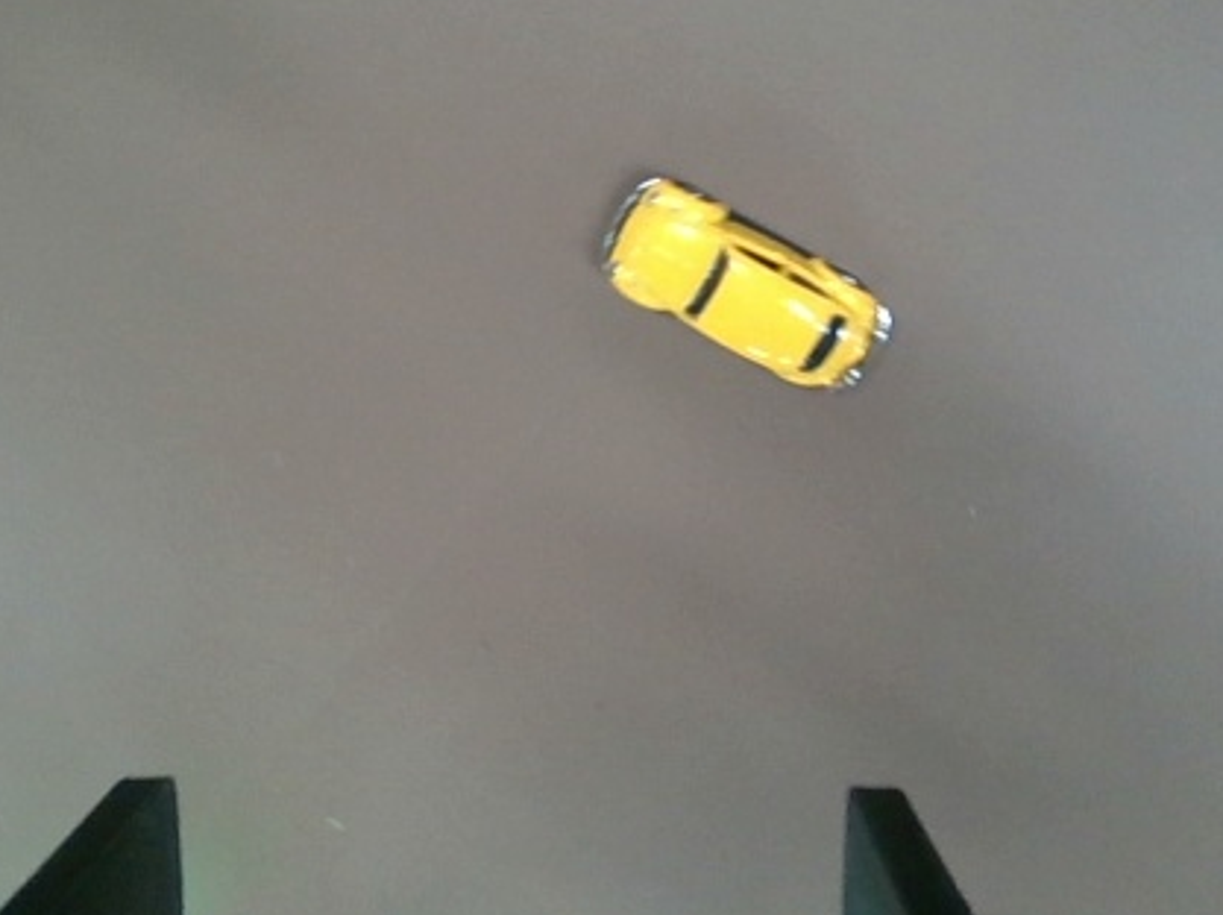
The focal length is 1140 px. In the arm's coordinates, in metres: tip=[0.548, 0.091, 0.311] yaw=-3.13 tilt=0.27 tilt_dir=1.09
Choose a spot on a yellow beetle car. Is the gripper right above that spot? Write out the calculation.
Yellow beetle car: pixel (746, 283)
Spot straight below the gripper: (657, 295)
Offset right in the image ≈ 0.033 m
Offset up in the image ≈ 0.007 m
Image right, in the arm's axes = (cos(yaw), sin(yaw)) = (cos(-3.13), sin(-3.13)) = (-1.000, -0.012)
Image up, in the arm's axes = (-sin(yaw), cos(yaw)) = (0.012, -1.000)
Move = offset right × image right + offset up × image up = 0.033 × (-1.000, -0.012) + 0.007 × (0.012, -1.000) = (-0.033, -0.007) m
New position = tip + move = (0.548, 0.091) + (-0.033, -0.007) = (0.515, 0.084) m
Length of the move = √((-0.033)² + (-0.007)²) = 0.034 m
Lined up (within 0.02 m)? 0.034 ≥ 0.02, so no
